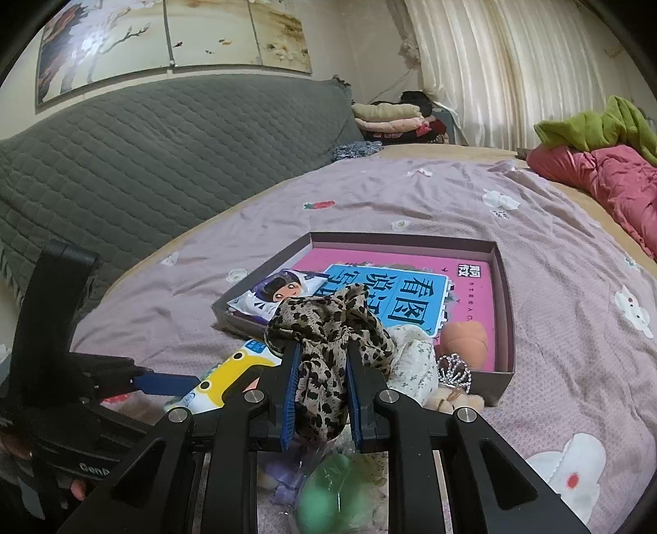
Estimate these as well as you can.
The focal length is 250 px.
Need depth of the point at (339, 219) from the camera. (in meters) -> It's 0.51 m away.
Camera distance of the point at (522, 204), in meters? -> Approximately 0.41 m.
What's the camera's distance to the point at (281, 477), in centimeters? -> The depth is 12 cm.
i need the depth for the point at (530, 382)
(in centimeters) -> 14 cm.
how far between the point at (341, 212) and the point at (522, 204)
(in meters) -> Approximately 0.42 m.
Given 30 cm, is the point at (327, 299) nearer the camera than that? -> Yes
